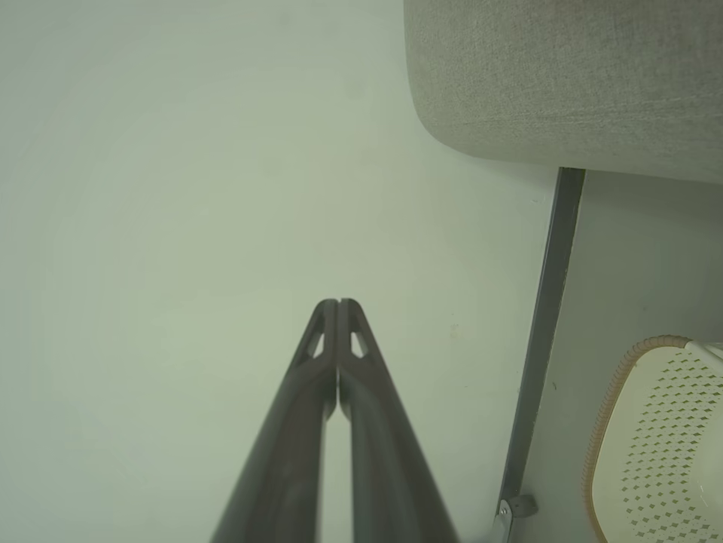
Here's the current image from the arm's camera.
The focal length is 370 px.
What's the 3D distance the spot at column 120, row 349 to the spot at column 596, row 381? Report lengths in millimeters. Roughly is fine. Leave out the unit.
787
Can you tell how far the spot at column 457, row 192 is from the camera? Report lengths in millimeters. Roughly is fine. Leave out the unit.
592
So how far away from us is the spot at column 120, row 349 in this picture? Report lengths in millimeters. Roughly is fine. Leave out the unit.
571
